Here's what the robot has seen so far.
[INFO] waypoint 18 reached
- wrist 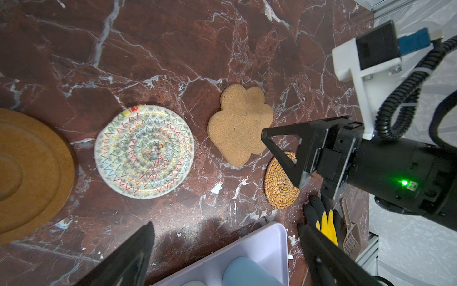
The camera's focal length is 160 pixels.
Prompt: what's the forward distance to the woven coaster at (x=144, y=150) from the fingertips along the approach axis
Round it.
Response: 4 in

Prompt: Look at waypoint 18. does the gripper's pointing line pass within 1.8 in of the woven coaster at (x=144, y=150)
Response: No

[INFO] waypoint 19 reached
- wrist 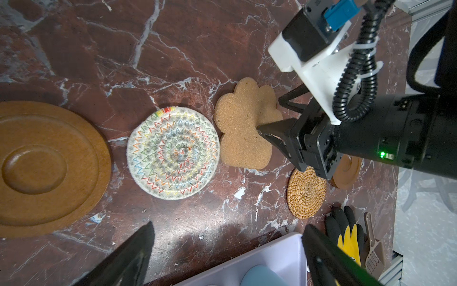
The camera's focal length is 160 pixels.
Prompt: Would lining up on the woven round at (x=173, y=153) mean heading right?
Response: No

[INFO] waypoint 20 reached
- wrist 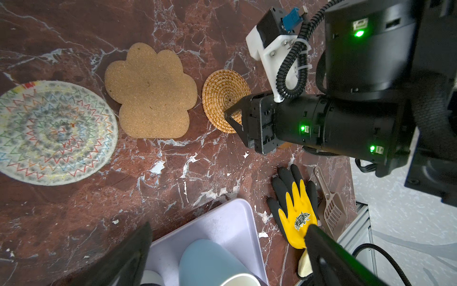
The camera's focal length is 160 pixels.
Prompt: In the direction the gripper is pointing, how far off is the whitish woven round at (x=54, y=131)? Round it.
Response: 4 in

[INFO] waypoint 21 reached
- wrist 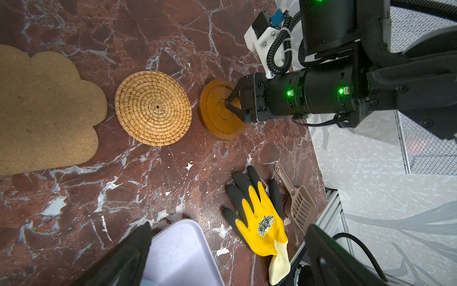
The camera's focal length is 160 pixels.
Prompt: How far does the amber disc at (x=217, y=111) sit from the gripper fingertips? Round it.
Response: 9 in

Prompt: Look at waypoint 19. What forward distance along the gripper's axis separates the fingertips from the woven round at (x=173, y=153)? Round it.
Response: 4 in

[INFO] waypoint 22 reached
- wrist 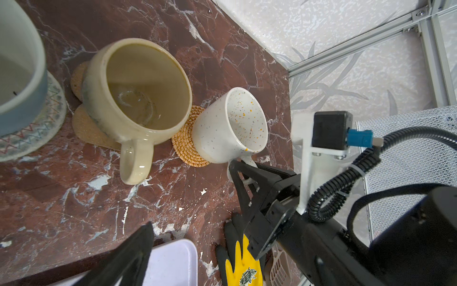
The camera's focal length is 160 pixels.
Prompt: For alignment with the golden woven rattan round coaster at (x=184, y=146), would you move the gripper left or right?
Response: Left

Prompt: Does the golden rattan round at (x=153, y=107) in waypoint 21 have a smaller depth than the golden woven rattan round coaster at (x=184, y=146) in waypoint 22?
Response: Yes

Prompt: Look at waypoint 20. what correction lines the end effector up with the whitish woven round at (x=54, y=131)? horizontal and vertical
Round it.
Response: Left: 7 in and up: 1 in

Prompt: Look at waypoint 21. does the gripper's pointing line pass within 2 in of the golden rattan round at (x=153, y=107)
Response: No

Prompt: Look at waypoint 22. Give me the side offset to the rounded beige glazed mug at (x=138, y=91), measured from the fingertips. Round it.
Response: Left: 5 in

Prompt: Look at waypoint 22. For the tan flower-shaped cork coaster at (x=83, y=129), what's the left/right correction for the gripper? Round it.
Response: Left: 6 in

